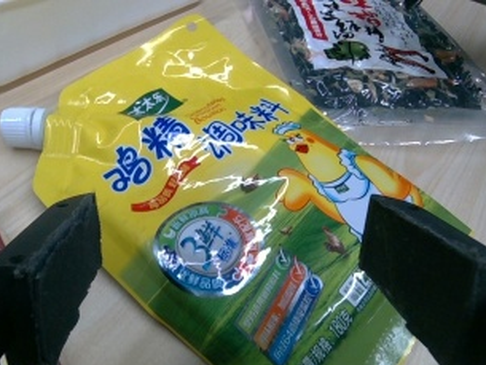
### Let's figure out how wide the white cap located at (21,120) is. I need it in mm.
21 mm

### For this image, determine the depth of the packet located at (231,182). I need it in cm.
15.6 cm

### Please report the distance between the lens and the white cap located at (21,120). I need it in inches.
6.6 in

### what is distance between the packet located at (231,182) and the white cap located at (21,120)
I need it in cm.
10.7 cm

